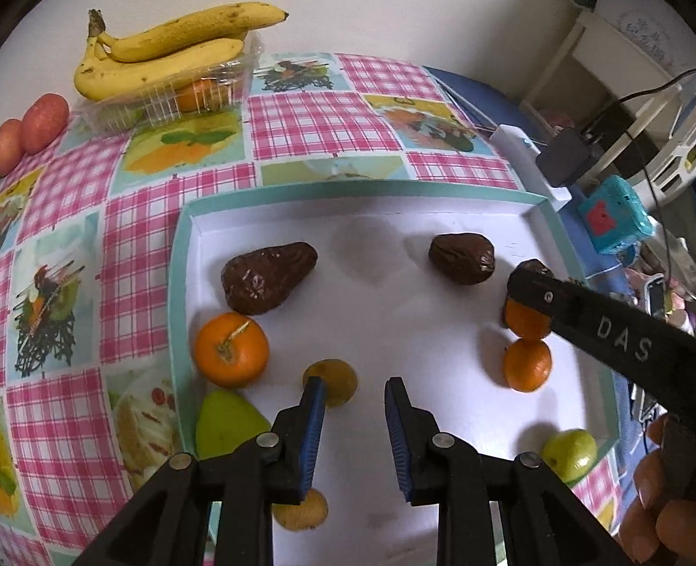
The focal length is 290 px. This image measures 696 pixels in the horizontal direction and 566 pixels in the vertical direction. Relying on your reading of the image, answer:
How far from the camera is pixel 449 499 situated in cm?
4.7

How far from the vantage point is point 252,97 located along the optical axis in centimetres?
24.9

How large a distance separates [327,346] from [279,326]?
2.8 cm

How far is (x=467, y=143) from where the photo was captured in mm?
264

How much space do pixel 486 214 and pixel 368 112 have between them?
154mm

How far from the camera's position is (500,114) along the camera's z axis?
1.167 feet

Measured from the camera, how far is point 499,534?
0.107 metres

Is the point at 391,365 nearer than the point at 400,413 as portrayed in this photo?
No

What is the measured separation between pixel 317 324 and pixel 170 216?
0.126m

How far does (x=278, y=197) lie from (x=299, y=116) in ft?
0.404

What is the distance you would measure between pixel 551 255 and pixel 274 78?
349 mm

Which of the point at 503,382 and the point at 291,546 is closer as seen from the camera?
the point at 291,546

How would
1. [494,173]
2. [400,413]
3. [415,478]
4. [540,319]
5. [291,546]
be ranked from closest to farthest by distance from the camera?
[415,478], [400,413], [291,546], [540,319], [494,173]

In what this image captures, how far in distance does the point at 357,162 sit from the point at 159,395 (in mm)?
211

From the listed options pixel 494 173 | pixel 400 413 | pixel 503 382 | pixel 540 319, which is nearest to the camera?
pixel 400 413

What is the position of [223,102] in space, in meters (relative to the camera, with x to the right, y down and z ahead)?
(-0.118, -0.174, 0.222)

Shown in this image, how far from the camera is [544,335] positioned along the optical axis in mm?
152

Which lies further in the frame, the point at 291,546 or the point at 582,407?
the point at 582,407

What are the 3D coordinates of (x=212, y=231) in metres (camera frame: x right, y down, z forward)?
(-0.085, -0.034, 0.169)

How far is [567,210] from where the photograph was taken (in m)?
0.282

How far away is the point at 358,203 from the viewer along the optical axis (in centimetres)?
18.8

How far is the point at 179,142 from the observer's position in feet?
0.655

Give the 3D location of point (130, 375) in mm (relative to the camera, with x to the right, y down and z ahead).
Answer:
(-127, 51, 129)
